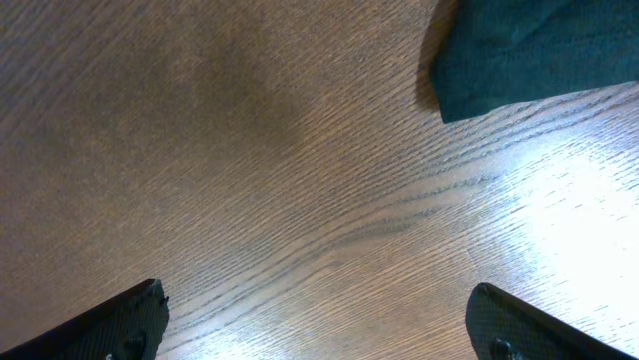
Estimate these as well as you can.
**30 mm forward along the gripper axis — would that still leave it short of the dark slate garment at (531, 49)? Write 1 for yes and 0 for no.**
1

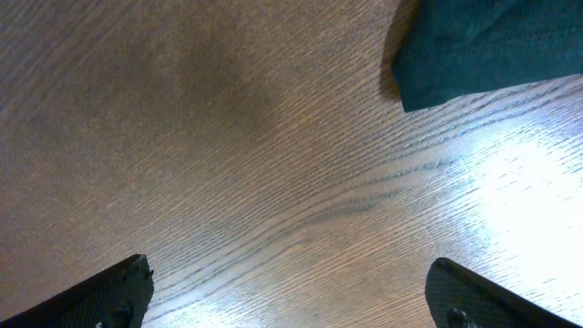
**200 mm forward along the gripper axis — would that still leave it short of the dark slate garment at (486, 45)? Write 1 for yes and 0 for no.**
0

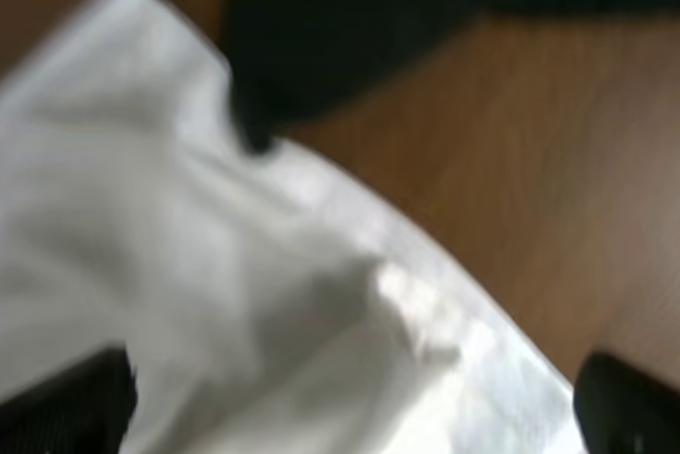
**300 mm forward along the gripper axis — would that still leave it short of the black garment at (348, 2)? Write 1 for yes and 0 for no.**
0

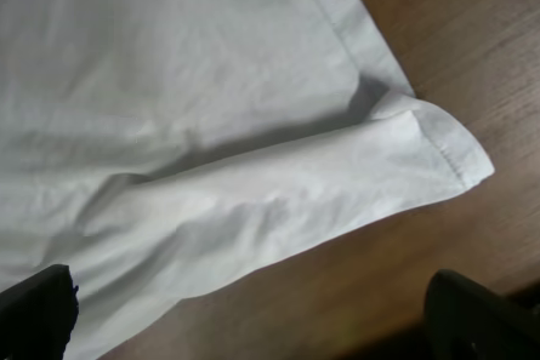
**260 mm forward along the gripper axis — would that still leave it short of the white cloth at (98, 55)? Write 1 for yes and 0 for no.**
0

